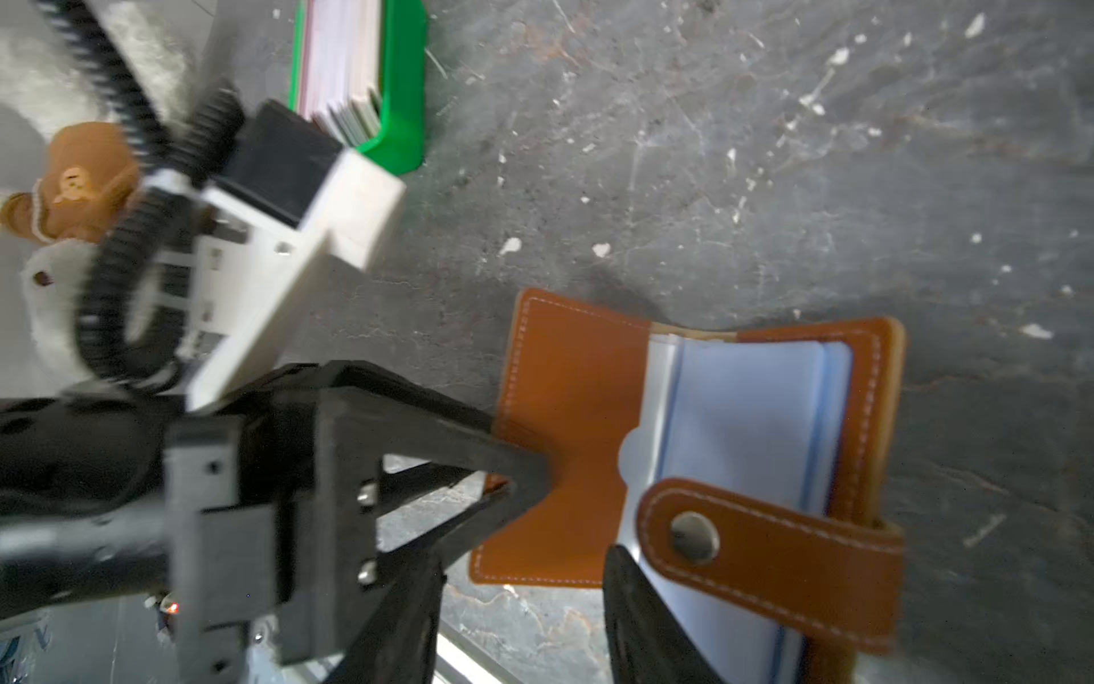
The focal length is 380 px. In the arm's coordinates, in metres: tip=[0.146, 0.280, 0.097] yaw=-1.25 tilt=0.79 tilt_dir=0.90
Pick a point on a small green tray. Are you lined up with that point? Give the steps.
Small green tray: pixel (396, 148)
Going straight down, the gripper lands at: (599, 506)
Gap right in the picture: about -0.116 m
Gap up in the picture: about 0.182 m
Picture right, in the arm's axes = (cos(yaw), sin(yaw)) = (cos(-1.25), sin(-1.25)) = (0.315, -0.949)
Picture up, in the arm's axes = (-sin(yaw), cos(yaw)) = (0.949, 0.315)
Move = gap right * picture right + gap up * picture up = -0.116 * (0.315, -0.949) + 0.182 * (0.949, 0.315) = (0.136, 0.167) m
Goal = tip + move = (0.146, 0.280) + (0.136, 0.167) = (0.282, 0.447) m
Distance to move = sqrt(0.136^2 + 0.167^2) = 0.215 m
Lined up (within 0.02 m)? 0.215 >= 0.02, so no
